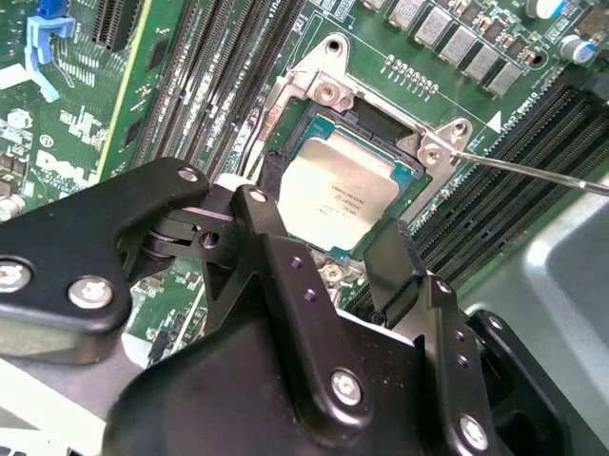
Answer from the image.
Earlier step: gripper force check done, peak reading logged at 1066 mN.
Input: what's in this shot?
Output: A black robotic gripper is over a green computer motherboard with a CPU in its socket area, memory slots on both sides, and a thin metal rod reaching in from the right.
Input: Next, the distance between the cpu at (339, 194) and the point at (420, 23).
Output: 6.5 cm
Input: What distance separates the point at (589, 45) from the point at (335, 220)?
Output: 10.3 cm
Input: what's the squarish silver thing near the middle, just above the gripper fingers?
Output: a CPU
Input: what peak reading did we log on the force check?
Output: The peak reading was 1066 mN.
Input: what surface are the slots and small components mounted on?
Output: a green circuit board
